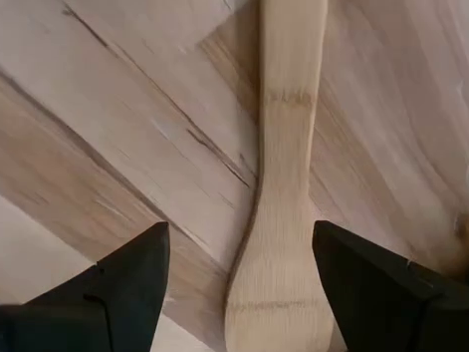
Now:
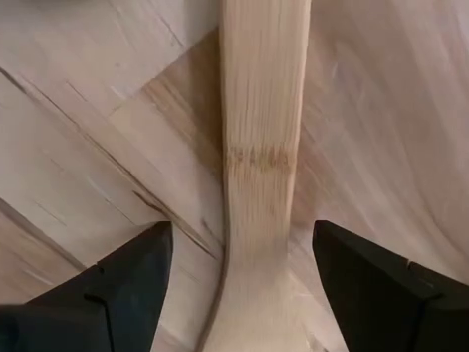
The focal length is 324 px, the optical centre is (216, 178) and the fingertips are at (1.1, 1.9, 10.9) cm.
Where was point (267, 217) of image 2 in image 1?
[293, 149]
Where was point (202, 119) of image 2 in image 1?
[243, 68]
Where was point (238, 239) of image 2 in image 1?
[269, 171]
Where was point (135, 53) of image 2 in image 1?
[195, 15]
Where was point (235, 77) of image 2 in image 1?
[272, 33]
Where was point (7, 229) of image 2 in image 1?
[85, 164]
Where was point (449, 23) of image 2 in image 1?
out of view
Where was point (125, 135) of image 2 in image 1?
[183, 82]
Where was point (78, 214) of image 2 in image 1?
[142, 150]
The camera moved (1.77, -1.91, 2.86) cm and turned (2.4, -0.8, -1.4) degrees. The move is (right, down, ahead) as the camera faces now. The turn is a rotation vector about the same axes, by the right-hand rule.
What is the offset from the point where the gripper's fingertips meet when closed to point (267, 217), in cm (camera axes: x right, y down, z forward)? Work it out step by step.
Same point in image 1: (293, 149)
Lens distortion: small
Corrected for the turn = (293, 149) rotated by (-2.4, 0.8, 1.4) degrees = (298, 165)
Disparity in y = 165 - 217 = -52 px
Pixels from centre = 165 - 178 = -13 px
Depth = (focal length · move down - pixels from centre · move ahead) / disparity = (324 · (-1.91) - (-13) · 2.86) / (-52) = (-618.84 - (-37.18)) / (-52) = -581.66 / (-52) = 11.2 cm
Right of the camera = (x - centre x) · depth / focal length = (267 - 216) · 11.2 / 324 = 1.8 cm
Down from the camera = (y - centre y) · depth / focal length = (217 - 178) · 11.2 / 324 = 1.3 cm
From the fingertips = (right, down, depth) - fingertips = (1.8, 1.3, 11.2) - (1.1, 1.9, 10.9) = (0.7, -0.6, 0.3) cm
Between the fingers? yes
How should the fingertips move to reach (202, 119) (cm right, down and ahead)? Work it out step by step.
Same point in image 1: (243, 68)
Lens distortion: small
Corrected for the turn = (243, 68) rotated by (-2.4, 0.8, 1.4) degrees = (250, 84)
Disparity in x = 250 - 202 = 48 px
Pixels from centre = 250 - 216 = 34 px
Depth = (focal length · move right - pixels from centre · move ahead) / disparity = (324 · 1.77 - 34 · 2.86) / 48 = (573.48 - 97.24) / 48 = 476.24 / 48 = 9.9 cm
Right of the camera = (x - centre x) · depth / focal length = (202 - 216) · 9.9 / 324 = -0.4 cm
Down from the camera = (y - centre y) · depth / focal length = (119 - 178) · 9.9 / 324 = -1.8 cm
From the fingertips = (right, down, depth) - fingertips = (-0.4, -1.8, 9.9) - (1.1, 1.9, 10.9) = (-1.5, -3.7, -1.0) cm
Between the fingers? no
